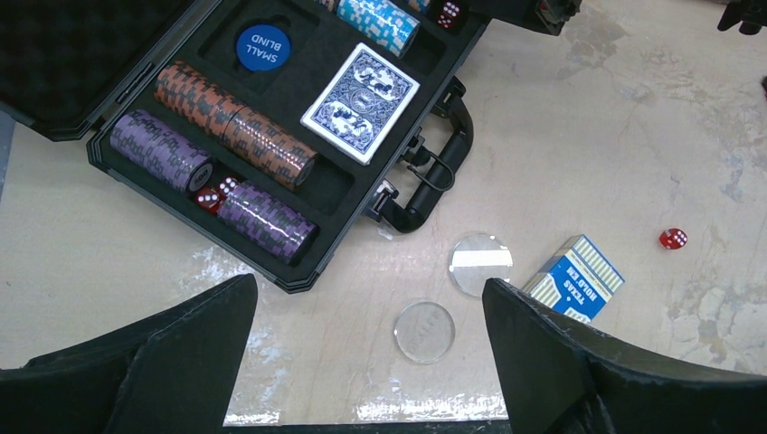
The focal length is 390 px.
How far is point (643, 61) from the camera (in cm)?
46.5
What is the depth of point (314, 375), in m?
0.356
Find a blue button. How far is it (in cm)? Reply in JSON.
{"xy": [262, 42], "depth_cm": 35.6}
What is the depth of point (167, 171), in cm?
29.6
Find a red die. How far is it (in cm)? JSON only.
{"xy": [672, 239], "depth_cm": 42.0}
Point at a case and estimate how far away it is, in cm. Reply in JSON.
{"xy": [86, 49], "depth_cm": 30.2}
